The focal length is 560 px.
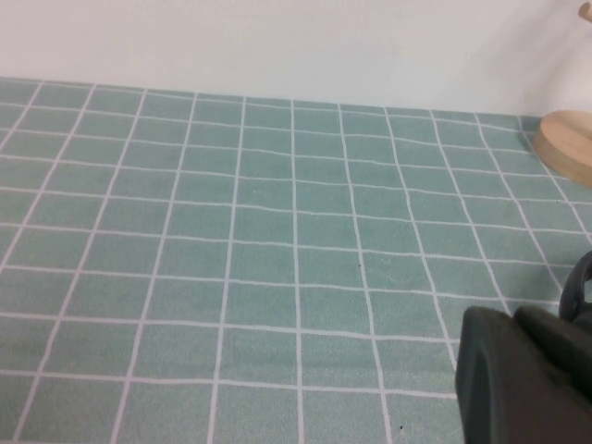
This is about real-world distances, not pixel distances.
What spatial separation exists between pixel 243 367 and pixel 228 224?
0.440 ft

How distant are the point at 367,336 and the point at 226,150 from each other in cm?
23.5

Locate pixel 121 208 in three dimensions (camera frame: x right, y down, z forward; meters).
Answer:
(-0.138, -0.015, 0.441)

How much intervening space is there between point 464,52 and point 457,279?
266 millimetres

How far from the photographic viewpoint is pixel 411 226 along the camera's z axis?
46.2 cm

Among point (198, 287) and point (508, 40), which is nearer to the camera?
point (198, 287)

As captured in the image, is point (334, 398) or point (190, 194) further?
point (190, 194)

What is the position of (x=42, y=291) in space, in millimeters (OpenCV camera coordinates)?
(-166, 42, 369)

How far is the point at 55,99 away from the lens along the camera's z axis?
0.558 meters

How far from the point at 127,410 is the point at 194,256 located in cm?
12.6

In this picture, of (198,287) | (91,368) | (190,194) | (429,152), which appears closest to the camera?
(91,368)

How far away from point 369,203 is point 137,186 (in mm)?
194

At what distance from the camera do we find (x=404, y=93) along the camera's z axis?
59.9 centimetres

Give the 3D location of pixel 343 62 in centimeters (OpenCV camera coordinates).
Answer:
(4.6, -16.8, 57.2)

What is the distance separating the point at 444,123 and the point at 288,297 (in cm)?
30.8

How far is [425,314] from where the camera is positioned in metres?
0.390

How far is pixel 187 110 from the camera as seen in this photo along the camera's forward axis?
0.567 m

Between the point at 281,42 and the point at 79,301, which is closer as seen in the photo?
the point at 79,301

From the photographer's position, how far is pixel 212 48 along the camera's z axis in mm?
557

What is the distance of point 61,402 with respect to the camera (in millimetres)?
310

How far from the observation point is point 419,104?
23.96 inches

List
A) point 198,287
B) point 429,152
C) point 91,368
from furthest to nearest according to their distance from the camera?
point 429,152 → point 198,287 → point 91,368

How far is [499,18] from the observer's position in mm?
545
